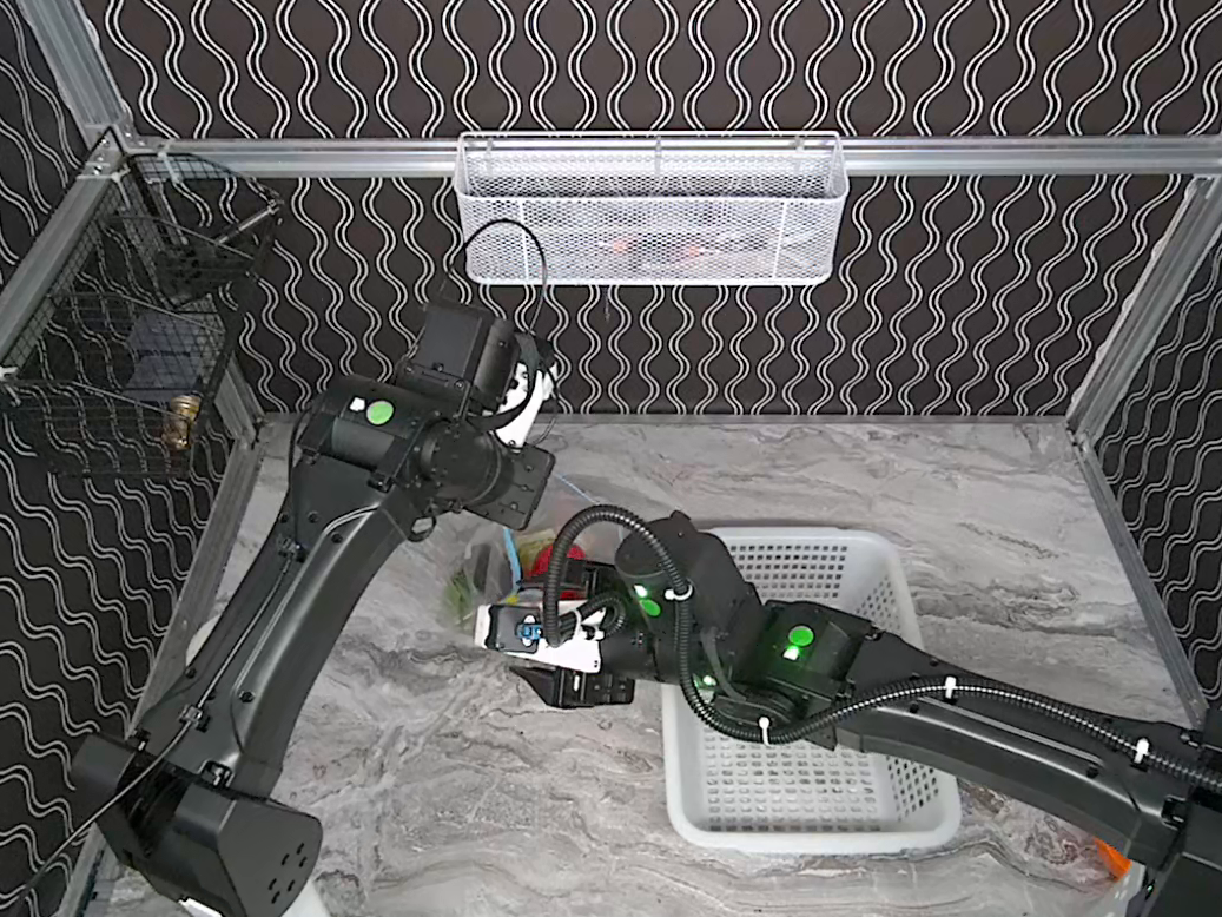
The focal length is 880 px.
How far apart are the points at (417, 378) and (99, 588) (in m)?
0.573
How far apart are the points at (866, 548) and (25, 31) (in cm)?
97.7
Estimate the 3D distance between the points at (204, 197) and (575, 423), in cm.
53.0
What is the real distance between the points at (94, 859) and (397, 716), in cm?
33.3
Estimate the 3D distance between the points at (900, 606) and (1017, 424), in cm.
46.6
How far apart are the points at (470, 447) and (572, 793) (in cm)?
47.5
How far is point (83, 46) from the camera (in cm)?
85.2
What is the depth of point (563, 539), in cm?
52.2
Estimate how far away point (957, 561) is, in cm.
107.6
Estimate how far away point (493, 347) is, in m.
0.586
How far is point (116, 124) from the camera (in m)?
0.908
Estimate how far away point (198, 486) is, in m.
1.162
